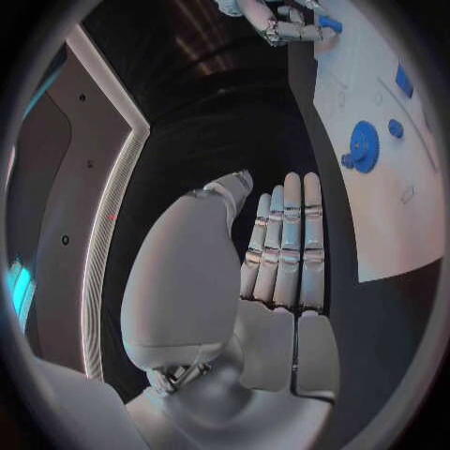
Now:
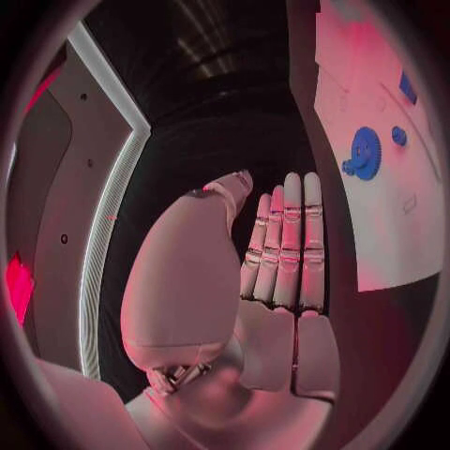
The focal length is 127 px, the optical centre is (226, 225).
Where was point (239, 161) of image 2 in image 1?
[239, 160]
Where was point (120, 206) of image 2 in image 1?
[120, 206]
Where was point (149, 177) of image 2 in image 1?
[149, 176]
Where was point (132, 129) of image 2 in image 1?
[131, 129]
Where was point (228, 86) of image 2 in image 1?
[227, 84]
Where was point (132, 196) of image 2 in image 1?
[132, 196]
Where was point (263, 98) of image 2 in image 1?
[262, 96]
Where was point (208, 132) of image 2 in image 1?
[208, 130]
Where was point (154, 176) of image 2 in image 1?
[154, 175]
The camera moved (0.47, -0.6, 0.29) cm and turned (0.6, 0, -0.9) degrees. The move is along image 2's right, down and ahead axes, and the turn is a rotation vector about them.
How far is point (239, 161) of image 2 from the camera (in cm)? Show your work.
Same point in image 1: (239, 160)
Lens distortion: too large to triangulate
Depth by eye ≈ 71.7 cm
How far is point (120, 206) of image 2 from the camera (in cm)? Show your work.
Same point in image 1: (120, 206)
Lens distortion: too large to triangulate
Depth by eye ≈ 103.1 cm
